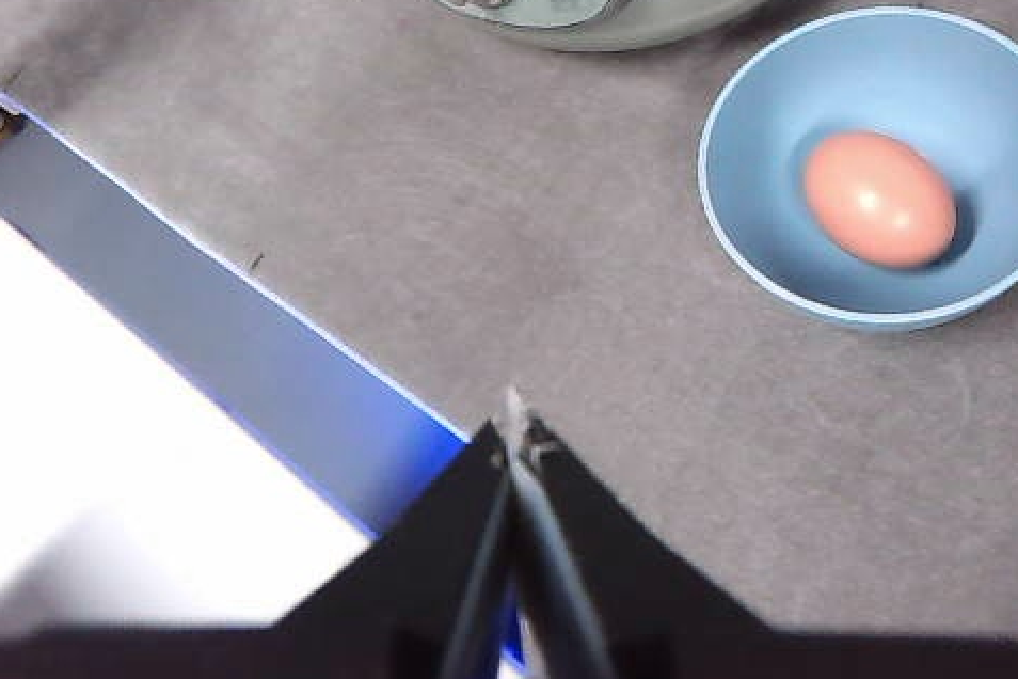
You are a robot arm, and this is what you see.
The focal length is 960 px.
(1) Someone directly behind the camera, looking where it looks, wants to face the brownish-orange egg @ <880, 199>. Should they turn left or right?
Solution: right
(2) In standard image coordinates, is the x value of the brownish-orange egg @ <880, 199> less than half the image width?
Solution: no
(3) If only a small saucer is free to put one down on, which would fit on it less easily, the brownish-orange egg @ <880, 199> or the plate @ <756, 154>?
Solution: the plate
